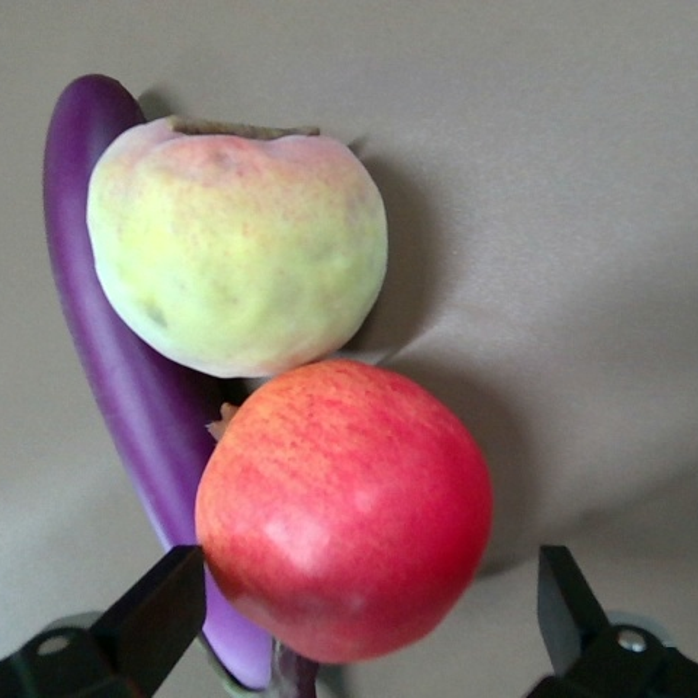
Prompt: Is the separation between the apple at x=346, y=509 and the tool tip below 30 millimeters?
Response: No.

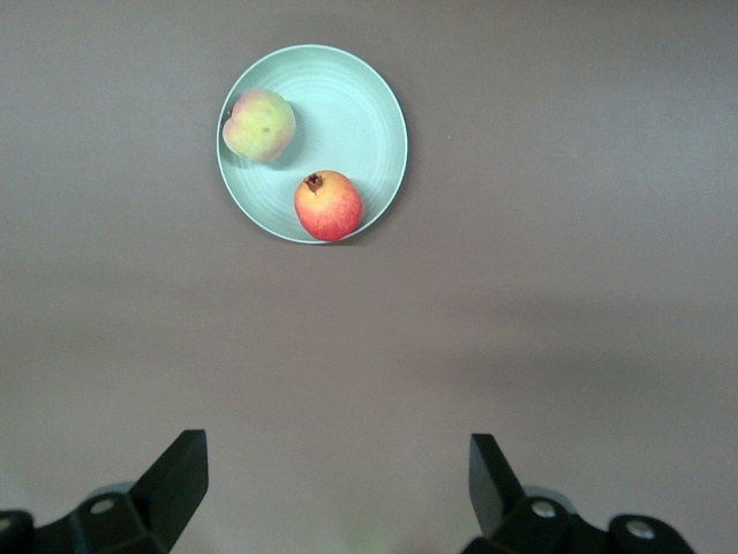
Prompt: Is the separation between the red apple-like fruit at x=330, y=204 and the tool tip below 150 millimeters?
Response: No.

